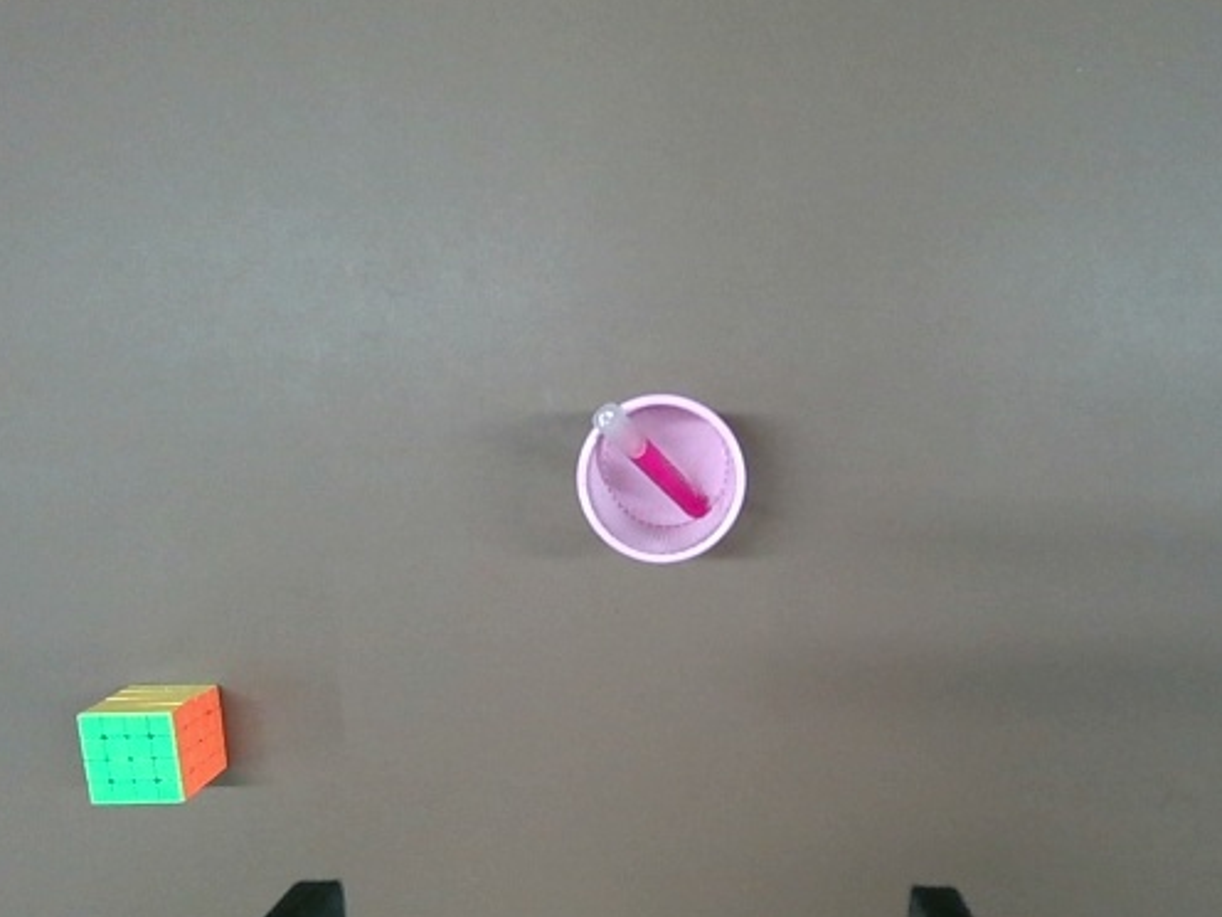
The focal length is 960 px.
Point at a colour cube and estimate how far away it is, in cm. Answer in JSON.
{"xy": [156, 735], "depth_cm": 57.8}
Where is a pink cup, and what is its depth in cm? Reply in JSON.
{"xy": [671, 427], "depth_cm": 58.5}
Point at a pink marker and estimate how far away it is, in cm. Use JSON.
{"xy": [612, 420], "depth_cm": 49.3}
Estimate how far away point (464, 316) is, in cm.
58.6
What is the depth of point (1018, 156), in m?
0.566
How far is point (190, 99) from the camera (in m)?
0.561
